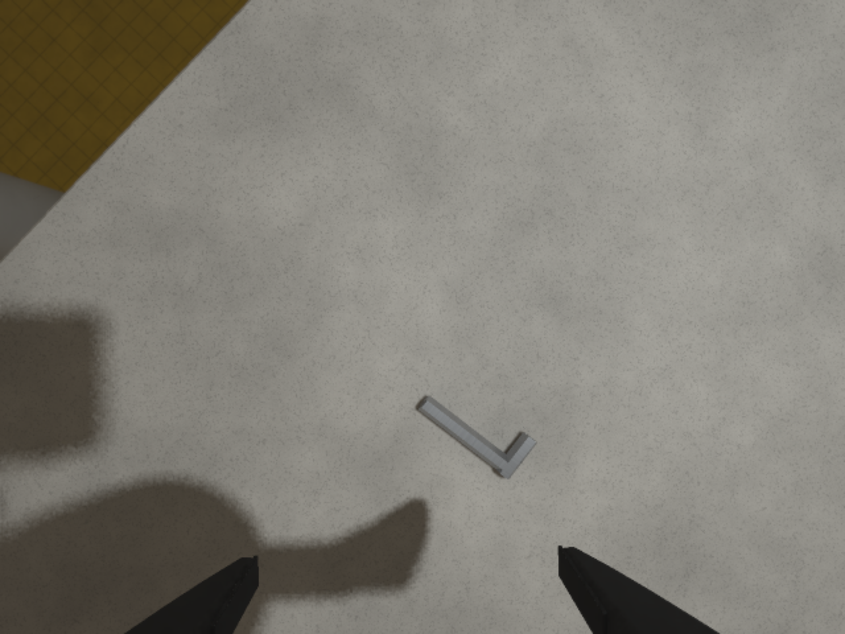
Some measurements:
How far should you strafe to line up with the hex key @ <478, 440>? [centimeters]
Best guess: 3.3 cm to the right.

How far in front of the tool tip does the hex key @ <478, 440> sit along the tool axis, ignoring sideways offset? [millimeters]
About 101 mm, forward only.

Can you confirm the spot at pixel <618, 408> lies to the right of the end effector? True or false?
true

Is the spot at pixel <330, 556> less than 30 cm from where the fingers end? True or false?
true

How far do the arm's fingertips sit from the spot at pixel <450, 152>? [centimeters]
Around 18.2 cm to the spot at pixel <450, 152>.

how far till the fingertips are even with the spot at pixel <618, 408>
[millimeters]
Around 108 mm forward.

